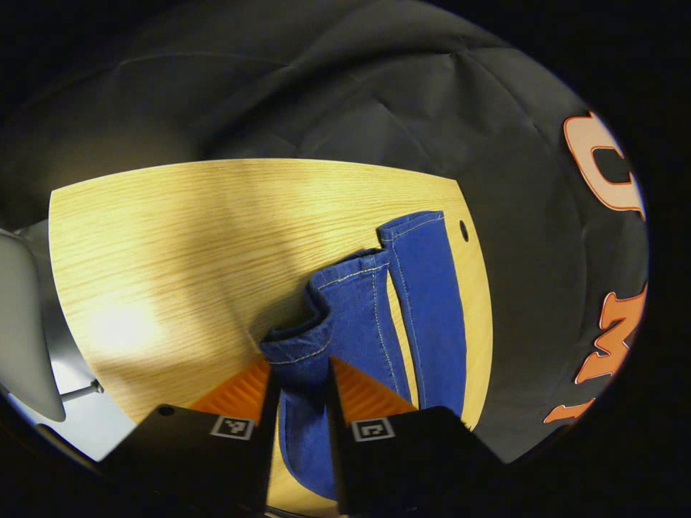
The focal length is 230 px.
how far away is the spot at pixel <261, 324> from the camera in this shot
14.5 centimetres
How far does the light wooden table at <167, 244> lie from the point of view of this shot?
11.0 centimetres
The spot at pixel <175, 378> is it farther from camera than the spot at pixel <282, 167>? Reply YES or NO.
NO
Tell me how far into the scene the spot at pixel <382, 160> sits, measured from the camera.
72.2 centimetres
Could you estimate how far the spot at pixel <408, 208> is from the camera?
32.5 centimetres
Estimate how far from the lens the spot at pixel <107, 230> is.
8.2 centimetres
I'm wondering how far the spot at pixel <261, 324> is from the light wooden table at <167, 244>.
8.8 centimetres
